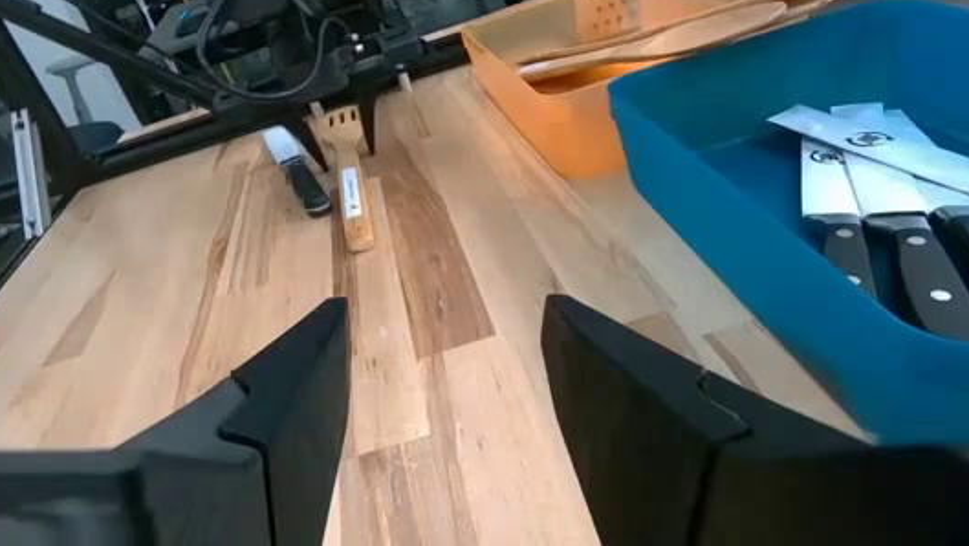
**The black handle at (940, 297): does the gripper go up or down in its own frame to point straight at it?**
down

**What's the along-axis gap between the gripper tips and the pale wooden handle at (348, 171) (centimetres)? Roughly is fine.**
40 centimetres

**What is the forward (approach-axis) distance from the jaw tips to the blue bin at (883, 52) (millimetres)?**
283 millimetres

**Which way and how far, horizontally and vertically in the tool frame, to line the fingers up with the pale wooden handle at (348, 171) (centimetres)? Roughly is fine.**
left: 6 centimetres, down: 9 centimetres

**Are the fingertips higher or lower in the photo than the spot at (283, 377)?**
higher

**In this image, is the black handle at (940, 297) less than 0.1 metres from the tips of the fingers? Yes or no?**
no

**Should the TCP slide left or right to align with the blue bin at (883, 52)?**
right

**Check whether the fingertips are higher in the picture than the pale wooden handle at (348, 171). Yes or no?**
no

